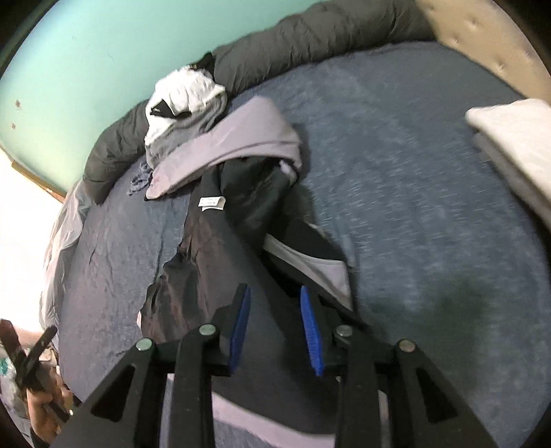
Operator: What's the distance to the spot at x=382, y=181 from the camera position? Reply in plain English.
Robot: Close to 244 millimetres.
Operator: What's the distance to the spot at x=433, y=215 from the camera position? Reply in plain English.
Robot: Close to 193 millimetres.
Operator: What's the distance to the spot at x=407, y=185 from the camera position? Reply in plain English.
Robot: Close to 224 millimetres.
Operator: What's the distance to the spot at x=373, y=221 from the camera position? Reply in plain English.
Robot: Close to 227 millimetres.
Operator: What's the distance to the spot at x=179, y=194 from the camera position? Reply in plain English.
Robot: Close to 439 millimetres.
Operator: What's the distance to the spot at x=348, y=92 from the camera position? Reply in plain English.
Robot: Close to 361 millimetres.
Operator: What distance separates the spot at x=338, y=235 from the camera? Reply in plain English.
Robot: I'd say 238 millimetres.
